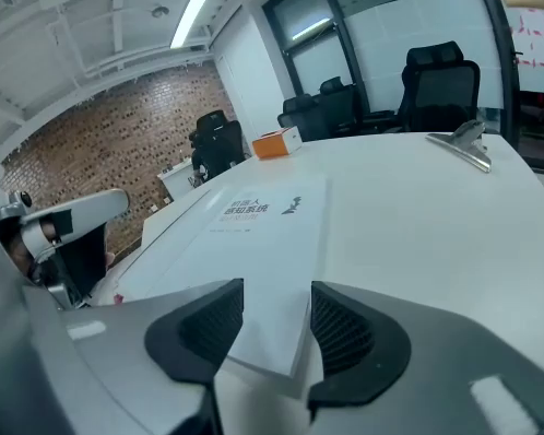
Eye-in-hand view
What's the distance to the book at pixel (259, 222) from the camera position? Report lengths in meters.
0.223 m.
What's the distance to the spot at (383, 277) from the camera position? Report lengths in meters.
0.107 m.
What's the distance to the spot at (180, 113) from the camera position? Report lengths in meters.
2.205 m.
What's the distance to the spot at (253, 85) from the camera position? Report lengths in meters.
2.053 m.
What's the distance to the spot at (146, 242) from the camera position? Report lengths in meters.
0.313 m.
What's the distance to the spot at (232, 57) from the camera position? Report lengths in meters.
1.910 m.
